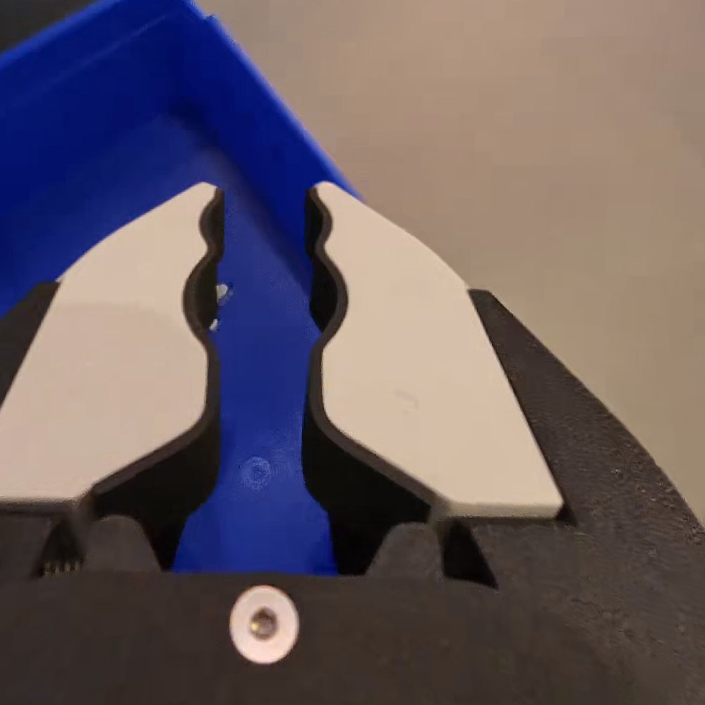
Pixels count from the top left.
Of pixel (x=325, y=405) and pixel (x=522, y=82), the camera is farther from pixel (x=522, y=82).
The camera is separated from pixel (x=444, y=65) by 13.5 in.
Along the camera's viewing axis, pixel (x=658, y=571) is 2.7 in out.
The z-distance from the camera to pixel (x=287, y=22) is 13.1 in.
The estimated depth of pixel (x=80, y=199) from the camera is 12.2 in.
The distance between the lens and pixel (x=415, y=34) is 13.5 in.
